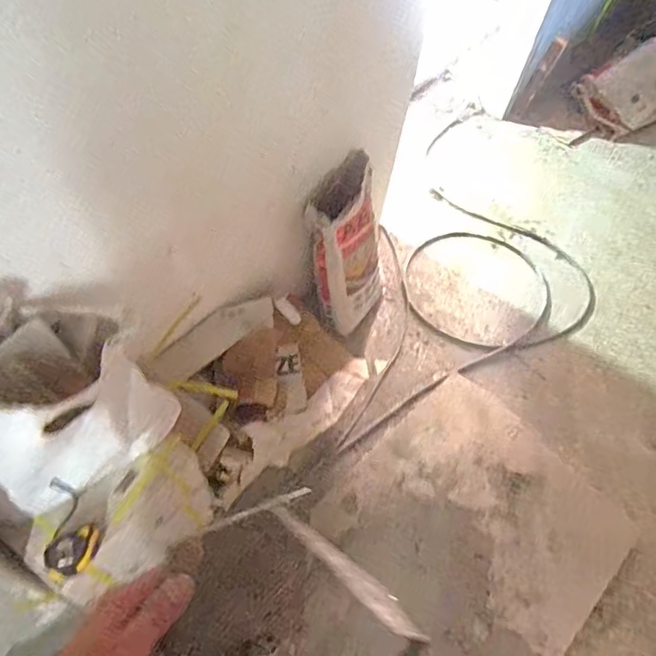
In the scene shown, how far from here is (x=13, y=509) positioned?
884mm

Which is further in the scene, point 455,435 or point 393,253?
point 393,253

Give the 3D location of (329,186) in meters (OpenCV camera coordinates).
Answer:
(0.005, -0.414, 1.493)

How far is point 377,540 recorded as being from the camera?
1397 mm

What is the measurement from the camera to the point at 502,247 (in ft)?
6.84

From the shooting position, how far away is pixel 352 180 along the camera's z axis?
4.852 feet

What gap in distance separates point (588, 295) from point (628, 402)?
1.602 ft

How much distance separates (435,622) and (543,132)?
2.28 m

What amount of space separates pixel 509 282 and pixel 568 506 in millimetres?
868

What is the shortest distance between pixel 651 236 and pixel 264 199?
1.80m

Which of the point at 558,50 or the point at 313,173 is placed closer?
the point at 313,173

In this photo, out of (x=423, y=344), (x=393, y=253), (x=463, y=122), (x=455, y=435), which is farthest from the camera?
(x=463, y=122)

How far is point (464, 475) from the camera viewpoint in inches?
58.84

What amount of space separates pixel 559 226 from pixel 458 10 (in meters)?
1.17

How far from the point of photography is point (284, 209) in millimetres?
1452

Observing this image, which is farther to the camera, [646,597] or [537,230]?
[537,230]

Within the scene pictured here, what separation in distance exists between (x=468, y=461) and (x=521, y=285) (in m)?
0.80

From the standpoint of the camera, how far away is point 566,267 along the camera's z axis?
2.08 meters

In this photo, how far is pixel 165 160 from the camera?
1014 millimetres

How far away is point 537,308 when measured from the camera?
192.7 cm

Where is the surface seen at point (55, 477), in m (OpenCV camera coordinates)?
(-0.451, 0.248, 0.849)

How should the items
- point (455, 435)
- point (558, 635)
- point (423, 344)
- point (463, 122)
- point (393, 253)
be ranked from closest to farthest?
point (558, 635) → point (455, 435) → point (423, 344) → point (393, 253) → point (463, 122)

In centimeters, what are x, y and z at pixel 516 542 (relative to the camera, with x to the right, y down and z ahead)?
(51.3, 58.4, 139.0)
